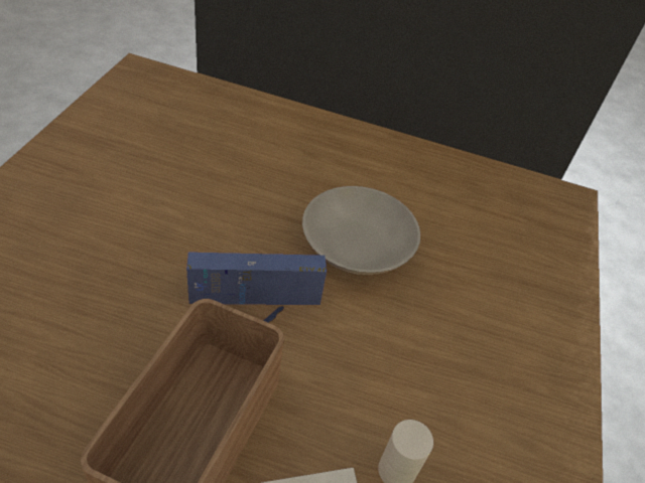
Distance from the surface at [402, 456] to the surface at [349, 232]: 31.8 cm
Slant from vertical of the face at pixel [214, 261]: 90 degrees
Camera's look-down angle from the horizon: 47 degrees
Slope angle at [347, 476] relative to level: 0 degrees
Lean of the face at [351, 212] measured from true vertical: 53 degrees
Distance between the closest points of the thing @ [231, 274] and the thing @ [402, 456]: 18.0 cm
